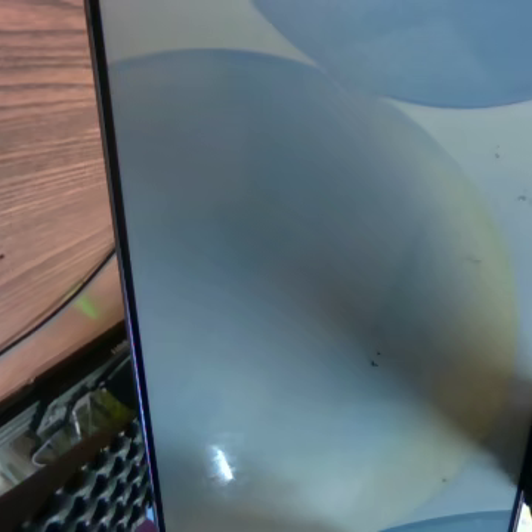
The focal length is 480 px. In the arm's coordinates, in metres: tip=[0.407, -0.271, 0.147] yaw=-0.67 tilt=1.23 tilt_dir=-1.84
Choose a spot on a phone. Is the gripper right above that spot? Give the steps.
Phone: at (353, 139)
Where the gripper would land: (315, 436)
Error right in the picture ≈ 0.040 m
Error up in the picture ≈ 0.029 m
Picture right, in the arm's axes = (cos(yaw), sin(yaw)) = (cos(-0.67), sin(-0.67)) = (0.784, -0.621)
Picture up, in the arm's axes = (-sin(yaw), cos(yaw)) = (0.621, 0.784)
Move = error right × picture right + error up × picture up = 0.040 × (0.784, -0.621) + 0.029 × (0.621, 0.784) = (0.049, -0.002) m
Goal = tip + move = (0.407, -0.271) + (0.049, -0.002) = (0.456, -0.273) m
Length of the move = √(0.049² + (-0.002)²) = 0.049 m
Lined up (within 0.02 m)? 0.049 ≥ 0.02, so no
